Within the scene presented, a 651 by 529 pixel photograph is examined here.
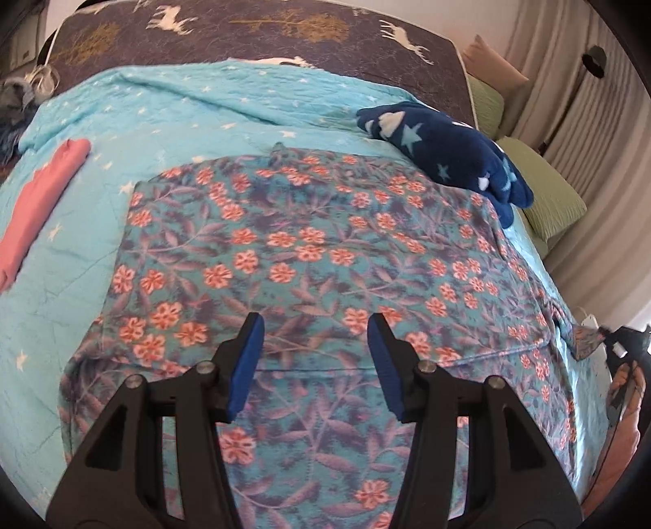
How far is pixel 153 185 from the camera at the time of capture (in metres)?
0.190

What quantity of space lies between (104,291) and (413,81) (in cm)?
101.7

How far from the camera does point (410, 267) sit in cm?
19.1

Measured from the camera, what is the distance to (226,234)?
175mm

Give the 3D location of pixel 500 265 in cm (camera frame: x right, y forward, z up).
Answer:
(20.7, 22.3, -0.9)

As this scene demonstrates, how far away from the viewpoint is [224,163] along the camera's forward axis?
0.217 meters

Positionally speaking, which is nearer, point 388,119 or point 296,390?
point 296,390

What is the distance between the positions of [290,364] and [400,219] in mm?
170

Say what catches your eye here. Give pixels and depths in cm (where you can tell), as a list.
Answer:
- navy star-printed fleece (448, 151): 28.0 cm
- turquoise star-patterned quilt (171, 118): 43.5 cm
- folded pink garment (39, 204)

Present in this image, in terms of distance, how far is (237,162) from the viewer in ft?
0.728

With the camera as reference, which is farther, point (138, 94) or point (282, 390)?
point (138, 94)

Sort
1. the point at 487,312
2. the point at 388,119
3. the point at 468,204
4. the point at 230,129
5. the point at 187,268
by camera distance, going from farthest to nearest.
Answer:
the point at 388,119
the point at 230,129
the point at 468,204
the point at 487,312
the point at 187,268

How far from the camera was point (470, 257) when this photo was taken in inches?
8.48

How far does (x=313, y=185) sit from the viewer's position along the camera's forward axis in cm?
22.5

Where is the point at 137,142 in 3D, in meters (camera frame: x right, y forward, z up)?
(-0.259, 0.270, 0.168)

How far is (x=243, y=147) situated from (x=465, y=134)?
0.960ft

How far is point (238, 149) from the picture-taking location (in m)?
0.274

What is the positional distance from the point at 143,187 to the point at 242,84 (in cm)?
49.7
